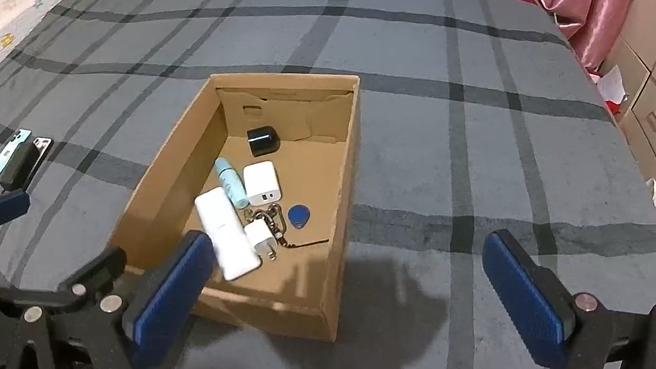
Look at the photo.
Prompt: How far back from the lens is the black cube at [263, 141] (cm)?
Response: Around 45.1cm.

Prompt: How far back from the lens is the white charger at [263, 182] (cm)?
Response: Around 40.3cm.

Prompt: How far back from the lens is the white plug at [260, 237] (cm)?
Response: Around 34.4cm.

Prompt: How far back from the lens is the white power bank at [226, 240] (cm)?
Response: Around 34.9cm.

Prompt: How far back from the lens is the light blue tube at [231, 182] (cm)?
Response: Around 40.5cm.

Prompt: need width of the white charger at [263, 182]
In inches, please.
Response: Around 1.8in.

